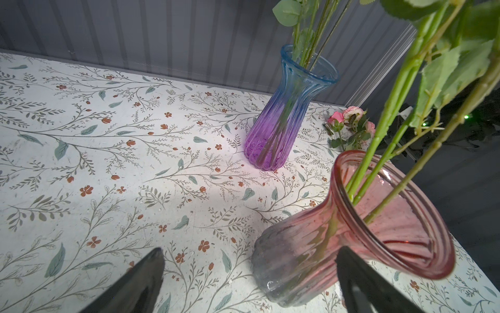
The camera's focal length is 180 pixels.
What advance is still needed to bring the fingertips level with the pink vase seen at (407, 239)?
3.9cm along the approach axis.

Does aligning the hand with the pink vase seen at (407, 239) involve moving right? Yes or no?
Yes.

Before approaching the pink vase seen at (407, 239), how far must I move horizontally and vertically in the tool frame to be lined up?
You'd move 13.3cm right and 3.6cm down.

